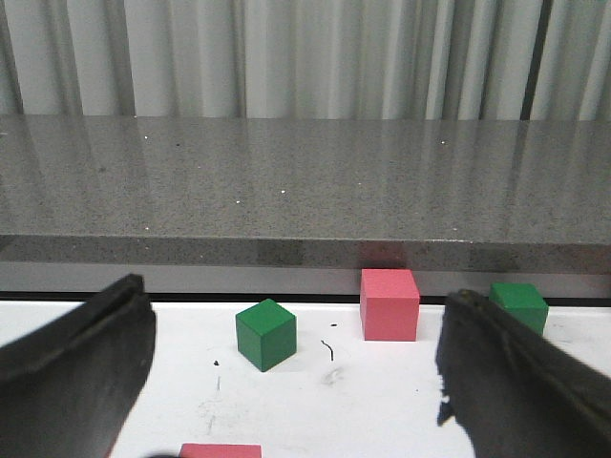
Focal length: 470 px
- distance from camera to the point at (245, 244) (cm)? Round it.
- Somewhere near 58 cm.
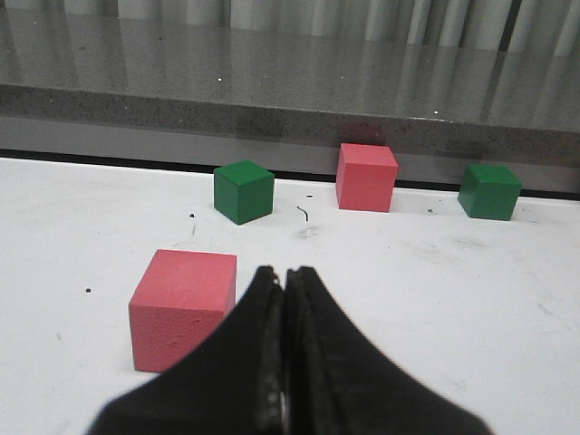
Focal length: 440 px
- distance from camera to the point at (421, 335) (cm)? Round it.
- Somewhere near 35 cm.
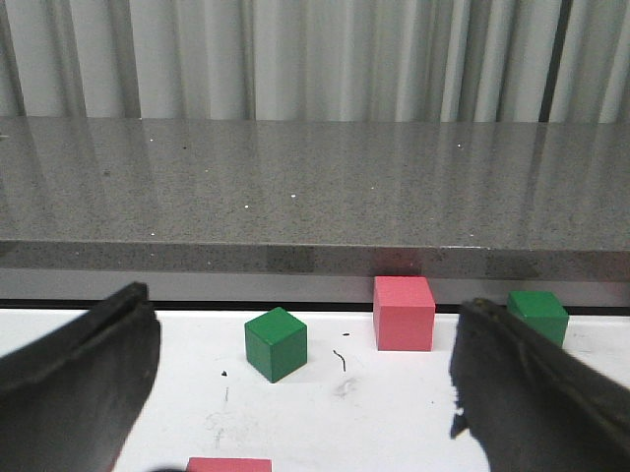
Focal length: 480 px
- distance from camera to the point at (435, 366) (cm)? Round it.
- Somewhere near 52 cm.
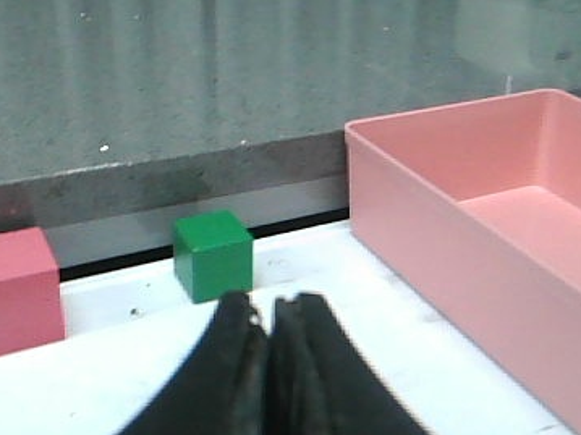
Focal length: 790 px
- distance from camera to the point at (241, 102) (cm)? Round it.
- Somewhere near 72 cm.
